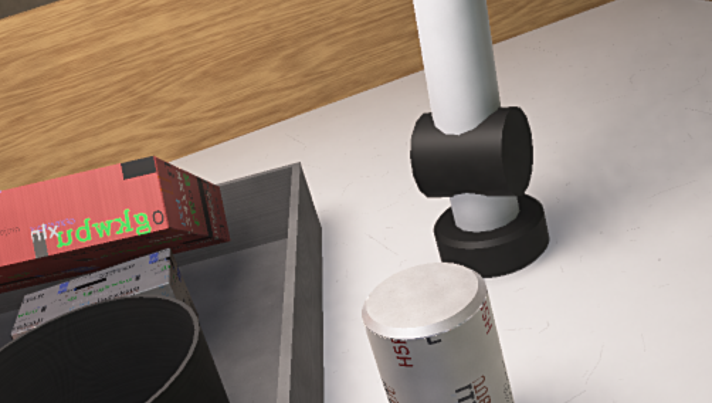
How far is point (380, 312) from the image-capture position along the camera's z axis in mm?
487

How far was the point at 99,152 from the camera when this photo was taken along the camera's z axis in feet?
3.735

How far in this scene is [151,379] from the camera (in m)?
0.647

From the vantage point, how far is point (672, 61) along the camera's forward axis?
1.005 m

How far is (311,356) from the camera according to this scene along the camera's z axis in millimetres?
606

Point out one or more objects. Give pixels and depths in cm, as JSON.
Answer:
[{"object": "can", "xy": [443, 368], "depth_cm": 47.1}, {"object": "box", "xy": [0, 240], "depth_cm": 61.0}]

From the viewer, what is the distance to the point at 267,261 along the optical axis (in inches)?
32.32

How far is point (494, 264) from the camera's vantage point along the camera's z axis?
68.4 cm

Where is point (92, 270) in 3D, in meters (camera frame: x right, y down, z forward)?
(-0.237, 0.062, 0.780)

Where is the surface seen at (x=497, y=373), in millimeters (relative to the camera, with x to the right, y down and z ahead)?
(81, 99, 493)

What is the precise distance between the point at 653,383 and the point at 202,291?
42.6 centimetres

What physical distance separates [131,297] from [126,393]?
0.281ft

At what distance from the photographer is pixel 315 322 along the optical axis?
0.665m
